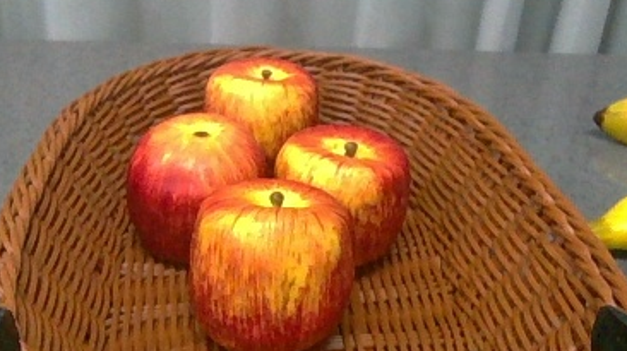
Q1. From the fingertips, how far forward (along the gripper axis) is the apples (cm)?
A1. 12.4 cm from the fingertips.

